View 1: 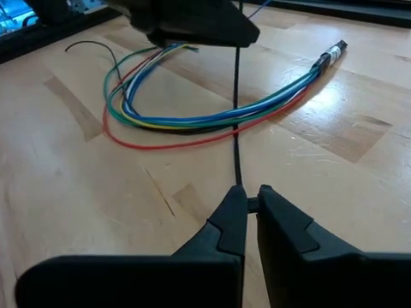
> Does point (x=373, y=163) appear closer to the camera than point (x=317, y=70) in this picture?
Yep
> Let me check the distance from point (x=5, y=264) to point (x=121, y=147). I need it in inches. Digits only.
4
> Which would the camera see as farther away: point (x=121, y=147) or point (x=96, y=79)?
point (x=96, y=79)
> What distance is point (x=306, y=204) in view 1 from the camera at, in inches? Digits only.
6
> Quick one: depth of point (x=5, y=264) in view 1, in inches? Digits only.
7
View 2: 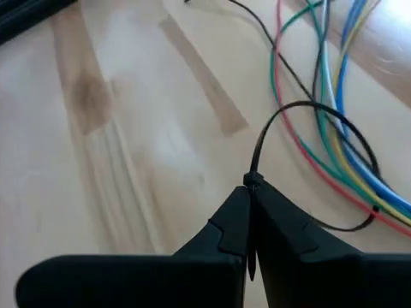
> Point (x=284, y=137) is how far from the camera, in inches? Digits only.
8
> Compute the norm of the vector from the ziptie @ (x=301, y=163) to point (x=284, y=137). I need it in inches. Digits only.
1
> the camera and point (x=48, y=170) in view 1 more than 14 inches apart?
Nope
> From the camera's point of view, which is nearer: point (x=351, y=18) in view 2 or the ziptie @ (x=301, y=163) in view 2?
ziptie @ (x=301, y=163) in view 2
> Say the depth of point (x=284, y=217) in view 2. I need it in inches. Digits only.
3
